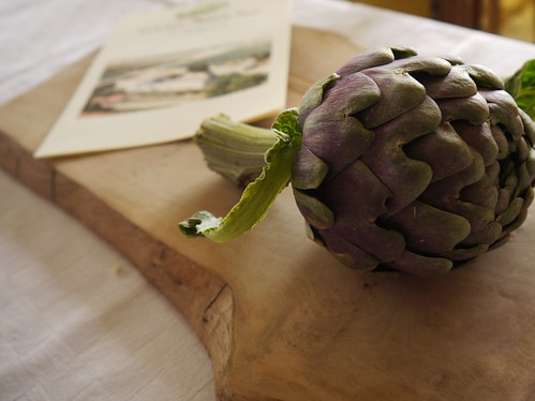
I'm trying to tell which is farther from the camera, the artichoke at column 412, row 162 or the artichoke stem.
the artichoke stem
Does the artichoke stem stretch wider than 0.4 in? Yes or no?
yes
